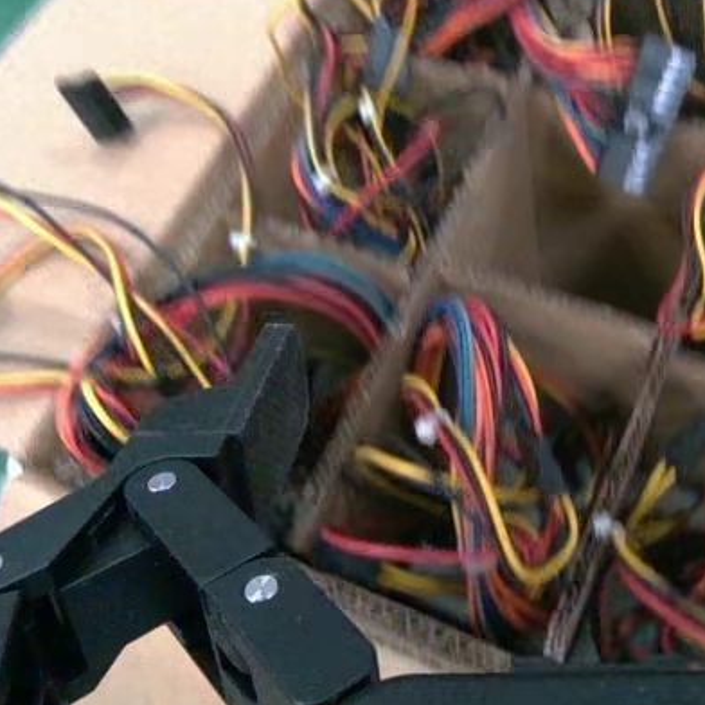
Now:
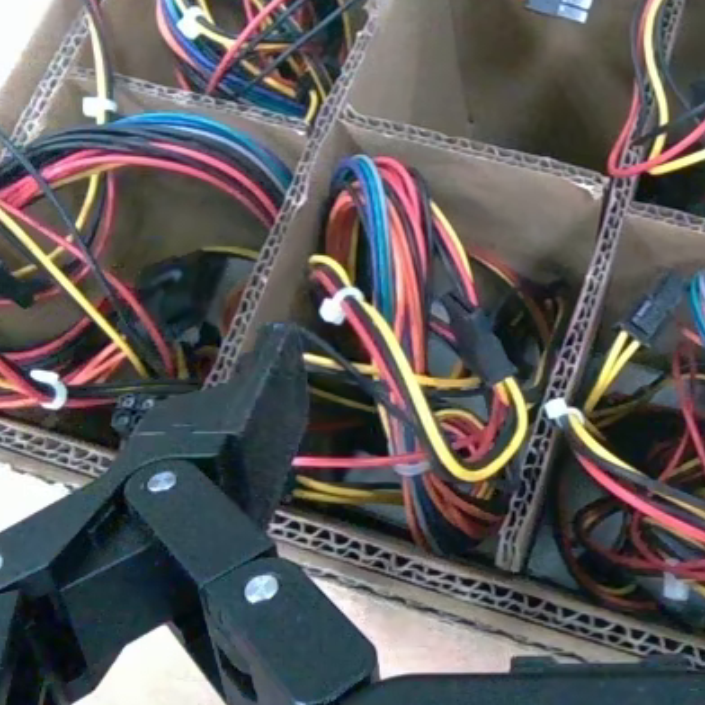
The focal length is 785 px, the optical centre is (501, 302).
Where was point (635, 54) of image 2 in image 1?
[686, 229]
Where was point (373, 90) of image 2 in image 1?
[465, 242]
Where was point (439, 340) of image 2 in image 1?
[507, 457]
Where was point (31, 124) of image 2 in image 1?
[189, 254]
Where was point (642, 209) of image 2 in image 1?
[685, 356]
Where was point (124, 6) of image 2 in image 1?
[268, 160]
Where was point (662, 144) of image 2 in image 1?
[704, 305]
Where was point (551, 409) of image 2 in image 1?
[598, 522]
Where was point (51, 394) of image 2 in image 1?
hidden
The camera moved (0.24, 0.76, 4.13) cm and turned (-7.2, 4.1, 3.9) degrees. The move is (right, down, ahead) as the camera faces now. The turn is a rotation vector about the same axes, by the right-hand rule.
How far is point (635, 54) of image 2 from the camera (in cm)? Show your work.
In image 1: (686, 229)
Lens distortion: small
With the camera's turn undone = (686, 229) rotated by (7.2, -4.1, -3.9) degrees = (622, 119)
Shift in y = 119 - 54 = 65 px
Pixels from centre = 119 - 302 = -183 px
Depth = (focal length × move down - pixels from centre × move ahead) / shift = (785 × 0.76 - (-183) × 4.13) / 65 = (596.6 - (-755.79)) / 65 = 1352.39 / 65 = 20.8 cm
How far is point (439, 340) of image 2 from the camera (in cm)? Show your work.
In image 1: (507, 457)
Lens distortion: small
With the camera's turn undone = (507, 457) rotated by (7.2, -4.1, -3.9) degrees = (458, 358)
Shift in x = 458 - 439 = 19 px
Pixels from centre = 458 - 501 = -43 px
Depth = (focal length × move right - pixels from centre × move ahead) / shift = (785 × 0.24 - (-43) × 4.13) / 19 = (188.4 - (-177.59)) / 19 = 365.99 / 19 = 19.3 cm
